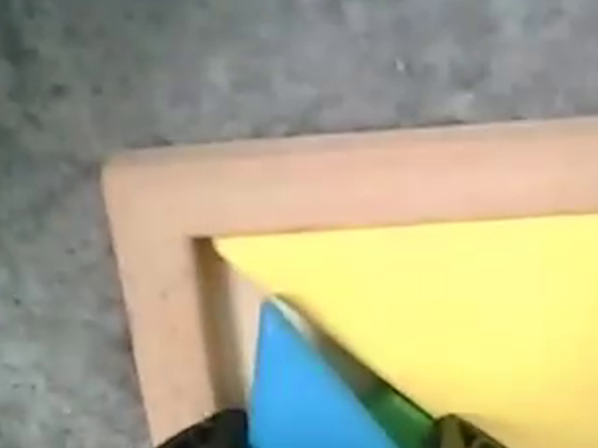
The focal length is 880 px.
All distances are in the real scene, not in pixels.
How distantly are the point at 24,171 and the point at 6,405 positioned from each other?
0.125ft

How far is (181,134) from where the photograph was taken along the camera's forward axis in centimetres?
11.9

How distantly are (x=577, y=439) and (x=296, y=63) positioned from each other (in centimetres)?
6.5

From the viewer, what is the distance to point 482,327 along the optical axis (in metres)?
0.119

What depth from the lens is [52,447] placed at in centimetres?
13.9

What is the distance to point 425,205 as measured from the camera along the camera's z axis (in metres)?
0.114

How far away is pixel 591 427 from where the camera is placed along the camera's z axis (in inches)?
4.82

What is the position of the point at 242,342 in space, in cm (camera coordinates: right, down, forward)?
(-0.8, 1.7, 12.7)

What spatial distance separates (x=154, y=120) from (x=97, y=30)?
0.042 feet

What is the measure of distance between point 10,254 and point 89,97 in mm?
26

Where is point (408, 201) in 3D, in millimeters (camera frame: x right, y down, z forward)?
(14, -3, 114)

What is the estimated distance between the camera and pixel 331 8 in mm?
111

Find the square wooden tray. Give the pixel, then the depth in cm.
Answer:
[482, 158], 11.2 cm

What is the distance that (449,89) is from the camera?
11.3 centimetres

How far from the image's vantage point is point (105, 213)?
125 mm

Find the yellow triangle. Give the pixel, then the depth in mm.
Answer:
(579, 321), 118 mm
